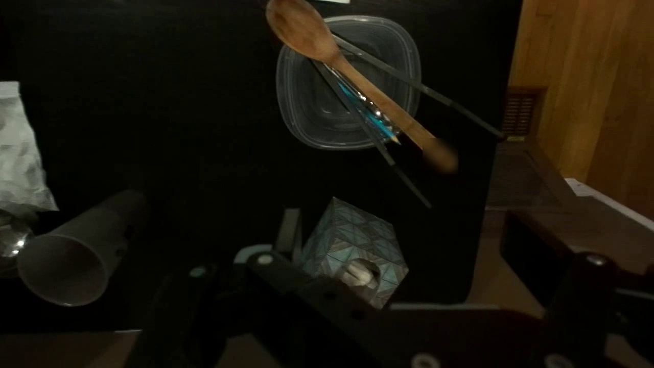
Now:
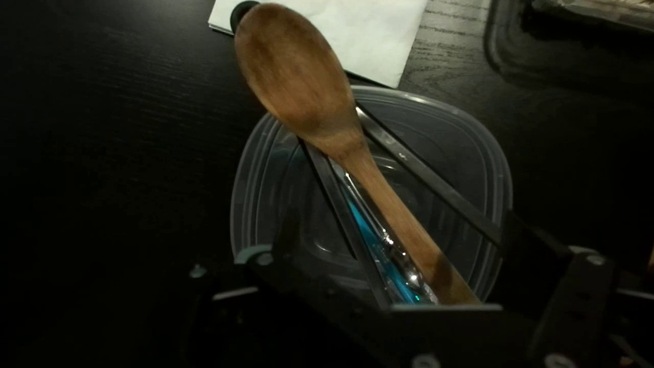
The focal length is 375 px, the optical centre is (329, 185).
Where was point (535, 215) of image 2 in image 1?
[443, 63]
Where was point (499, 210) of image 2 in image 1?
[413, 68]
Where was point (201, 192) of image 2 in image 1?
[247, 97]
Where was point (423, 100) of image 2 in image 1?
[365, 19]
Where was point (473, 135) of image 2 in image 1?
[394, 32]
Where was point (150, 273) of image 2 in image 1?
[232, 151]
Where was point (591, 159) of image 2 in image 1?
[470, 20]
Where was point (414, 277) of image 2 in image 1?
[378, 113]
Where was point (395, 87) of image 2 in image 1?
[347, 2]
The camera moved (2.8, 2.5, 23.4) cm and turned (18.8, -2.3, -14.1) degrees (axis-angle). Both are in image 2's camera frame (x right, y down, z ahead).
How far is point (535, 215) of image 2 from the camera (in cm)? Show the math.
Match in image 1: (443, 63)
Lens distortion: small
With the camera's turn undone = (443, 63) rotated by (-18.8, 2.3, 14.1) degrees = (466, 220)
Shift in x = 466 - 535 = -69 px
Pixels from centre = 466 - 329 = 137 px
Depth = (focal length · move right - pixels from centre · move ahead) / shift = (375 · 2.8 - 137 · 23.4) / (-69) = (1050 - 3205.8) / (-69) = -2155.8 / (-69) = 31.2 cm
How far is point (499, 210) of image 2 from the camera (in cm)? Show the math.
Match in image 1: (413, 68)
Lens distortion: small
With the camera's turn undone = (413, 68) rotated by (-18.8, 2.3, 14.1) degrees = (436, 218)
Shift in x = 436 - 499 = -63 px
Pixels from centre = 436 - 329 = 107 px
Depth = (focal length · move right - pixels from centre · move ahead) / shift = (375 · 2.8 - 107 · 23.4) / (-63) = (1050 - 2503.8) / (-63) = -1453.8 / (-63) = 23.1 cm
